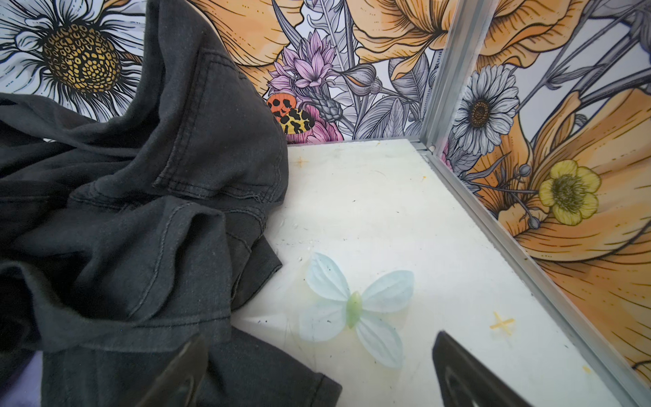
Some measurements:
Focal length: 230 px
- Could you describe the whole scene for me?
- A rumpled dark garment lies on a white surface, next to a pale, winged decoration. Behind and to the right are panels printed with large orange and white flowers, meeting at a metallic-looking corner strip. Blurry dark gripper fingers show along the bottom edge.
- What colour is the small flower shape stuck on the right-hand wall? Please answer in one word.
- Yellow
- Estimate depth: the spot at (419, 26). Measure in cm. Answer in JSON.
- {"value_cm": 35.2}
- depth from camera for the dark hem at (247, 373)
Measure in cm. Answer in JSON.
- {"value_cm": 14.8}
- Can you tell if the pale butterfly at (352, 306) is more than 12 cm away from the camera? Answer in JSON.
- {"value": true}
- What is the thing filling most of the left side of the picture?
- It is a crumpled piece of dark fabric with stitched seams, likely a garment.
